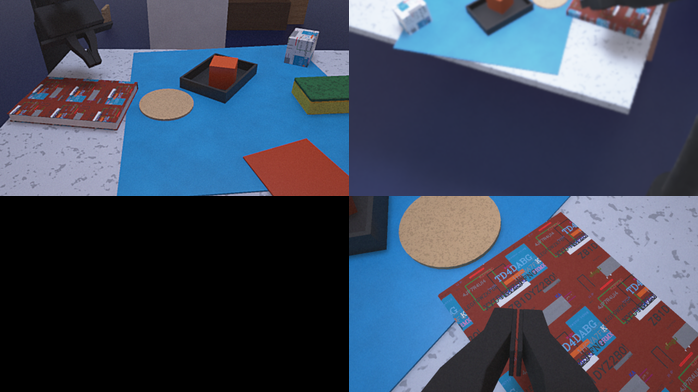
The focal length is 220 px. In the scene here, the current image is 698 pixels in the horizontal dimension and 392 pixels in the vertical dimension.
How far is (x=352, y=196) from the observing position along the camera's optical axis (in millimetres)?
218

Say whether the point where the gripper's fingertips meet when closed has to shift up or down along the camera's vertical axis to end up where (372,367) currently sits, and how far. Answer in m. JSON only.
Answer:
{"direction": "down", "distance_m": 0.041}

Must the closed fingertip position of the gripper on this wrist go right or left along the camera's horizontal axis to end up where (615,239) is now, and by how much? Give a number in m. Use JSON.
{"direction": "right", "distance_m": 0.089}

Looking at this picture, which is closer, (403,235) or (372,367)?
(372,367)

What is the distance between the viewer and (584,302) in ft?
0.526

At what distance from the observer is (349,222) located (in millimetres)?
206

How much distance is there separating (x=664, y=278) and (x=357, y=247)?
266 mm

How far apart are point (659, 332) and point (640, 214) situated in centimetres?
12.5

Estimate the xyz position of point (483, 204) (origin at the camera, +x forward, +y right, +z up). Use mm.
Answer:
(212, -40, 87)

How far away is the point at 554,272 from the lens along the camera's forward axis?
17.0 cm

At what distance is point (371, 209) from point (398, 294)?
7.8 cm

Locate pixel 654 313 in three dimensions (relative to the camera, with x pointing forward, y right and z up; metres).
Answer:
(0.157, 0.095, -0.014)

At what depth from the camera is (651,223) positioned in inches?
8.28

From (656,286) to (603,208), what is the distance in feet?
0.303

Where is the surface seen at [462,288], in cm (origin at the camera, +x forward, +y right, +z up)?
(16.5, -4.7, 0.4)

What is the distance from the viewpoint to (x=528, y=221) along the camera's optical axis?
20.9cm

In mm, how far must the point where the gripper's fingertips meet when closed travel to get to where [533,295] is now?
57

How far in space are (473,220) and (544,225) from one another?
0.222 ft

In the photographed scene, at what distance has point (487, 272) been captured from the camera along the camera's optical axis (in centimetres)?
17.0

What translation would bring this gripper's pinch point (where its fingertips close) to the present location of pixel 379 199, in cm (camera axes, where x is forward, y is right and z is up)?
(9.3, -13.1, 10.1)

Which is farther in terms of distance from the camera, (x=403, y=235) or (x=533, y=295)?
(x=403, y=235)

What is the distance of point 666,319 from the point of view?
155mm

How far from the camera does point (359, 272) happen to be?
18.9 cm

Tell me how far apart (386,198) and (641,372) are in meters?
0.269
